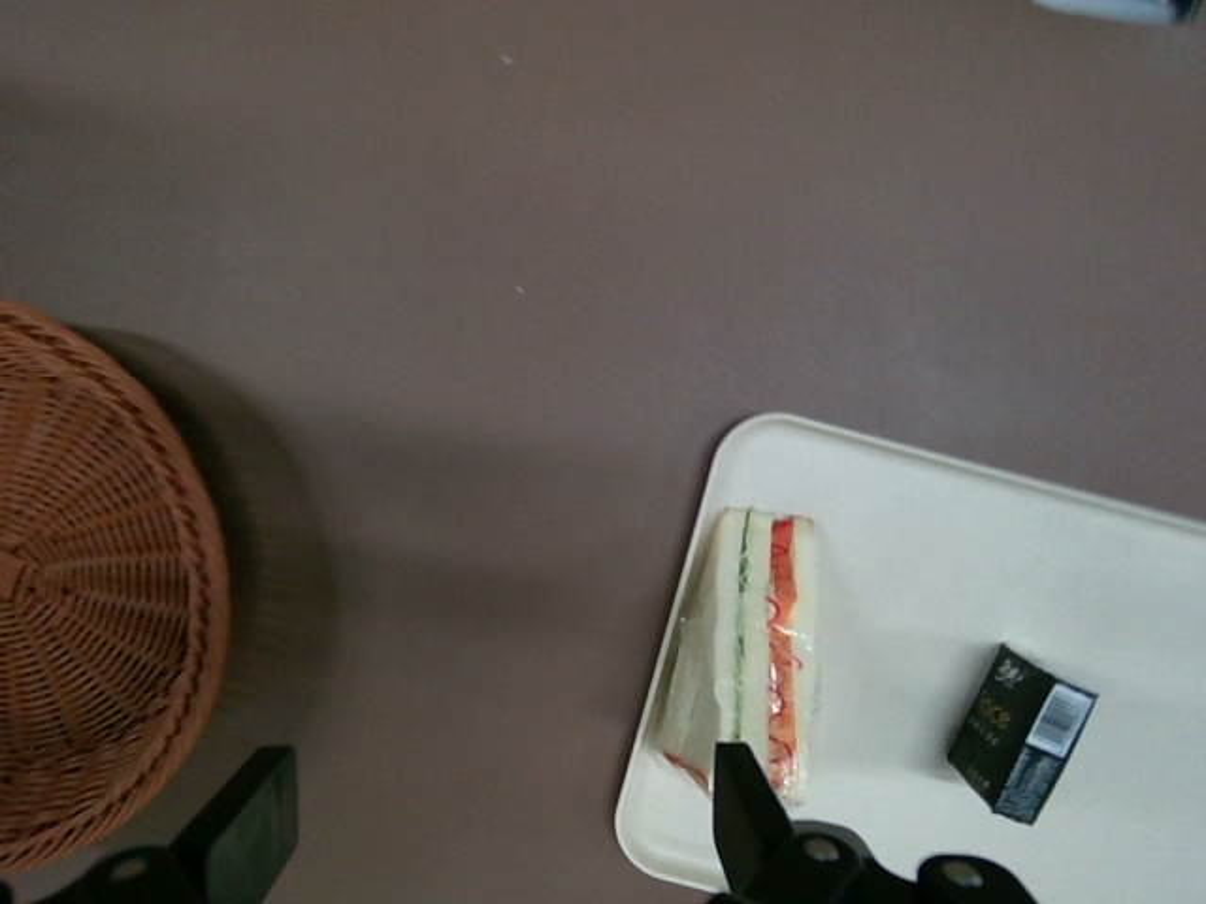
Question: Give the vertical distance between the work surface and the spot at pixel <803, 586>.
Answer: approximately 1.4 in

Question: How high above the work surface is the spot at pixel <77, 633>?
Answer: approximately 0.6 in

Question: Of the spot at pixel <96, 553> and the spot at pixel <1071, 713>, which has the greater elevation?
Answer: the spot at pixel <1071, 713>

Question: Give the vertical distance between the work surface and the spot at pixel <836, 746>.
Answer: approximately 0.0 in

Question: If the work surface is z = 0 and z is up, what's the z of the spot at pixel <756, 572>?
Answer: approximately 1.2 in

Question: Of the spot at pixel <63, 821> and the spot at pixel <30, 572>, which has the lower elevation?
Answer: the spot at pixel <30, 572>

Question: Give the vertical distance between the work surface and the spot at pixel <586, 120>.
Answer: approximately 0.0 in

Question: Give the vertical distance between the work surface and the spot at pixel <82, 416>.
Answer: approximately 0.7 in

